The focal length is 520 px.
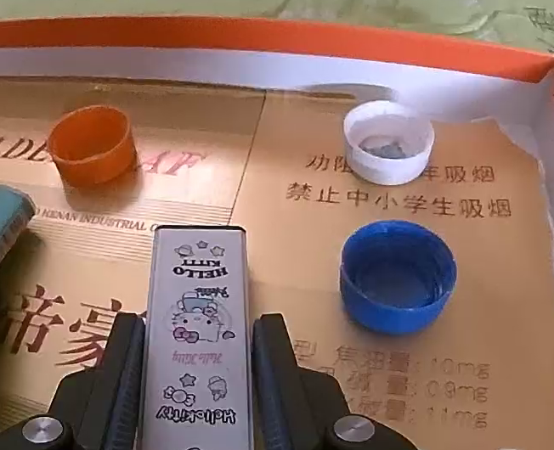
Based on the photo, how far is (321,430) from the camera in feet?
0.274

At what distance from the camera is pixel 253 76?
0.193 meters

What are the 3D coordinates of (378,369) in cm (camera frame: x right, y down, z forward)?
(2.6, 3.7, 12.9)

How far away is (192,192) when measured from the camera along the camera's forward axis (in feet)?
0.548

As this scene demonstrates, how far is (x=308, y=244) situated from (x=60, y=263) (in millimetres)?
75

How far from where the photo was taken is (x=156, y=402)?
4.33 inches

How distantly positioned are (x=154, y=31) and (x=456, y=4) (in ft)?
0.537

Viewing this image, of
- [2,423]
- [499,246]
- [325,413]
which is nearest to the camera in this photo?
[325,413]

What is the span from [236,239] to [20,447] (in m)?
0.080

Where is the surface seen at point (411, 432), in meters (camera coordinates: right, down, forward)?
(0.034, 0.051, 0.119)

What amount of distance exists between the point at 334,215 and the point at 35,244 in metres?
0.095

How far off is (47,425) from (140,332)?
4.1 cm

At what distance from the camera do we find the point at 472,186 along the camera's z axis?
0.538 ft

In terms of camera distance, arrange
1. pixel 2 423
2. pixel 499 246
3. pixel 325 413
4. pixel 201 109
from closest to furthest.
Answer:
1. pixel 325 413
2. pixel 2 423
3. pixel 499 246
4. pixel 201 109

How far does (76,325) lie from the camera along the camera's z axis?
0.449 ft

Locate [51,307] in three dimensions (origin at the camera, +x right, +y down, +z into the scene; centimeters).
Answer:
(-6.4, 2.5, 14.0)

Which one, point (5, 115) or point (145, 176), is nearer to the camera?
point (145, 176)

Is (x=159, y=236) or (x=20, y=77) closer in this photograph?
(x=159, y=236)

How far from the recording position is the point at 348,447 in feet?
0.256

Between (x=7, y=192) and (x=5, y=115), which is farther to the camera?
(x=5, y=115)

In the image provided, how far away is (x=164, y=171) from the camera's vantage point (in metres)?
0.173

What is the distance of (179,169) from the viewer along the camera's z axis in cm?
17.3

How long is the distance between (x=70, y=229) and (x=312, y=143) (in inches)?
3.37
